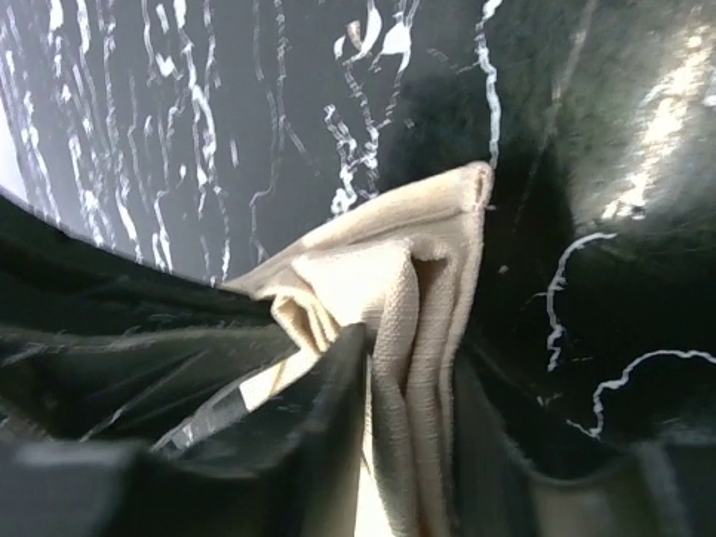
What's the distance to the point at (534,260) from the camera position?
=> 13.1cm
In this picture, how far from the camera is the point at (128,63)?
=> 29.6cm
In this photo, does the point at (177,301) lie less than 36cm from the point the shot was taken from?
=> yes
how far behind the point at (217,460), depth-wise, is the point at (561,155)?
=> 4.9cm
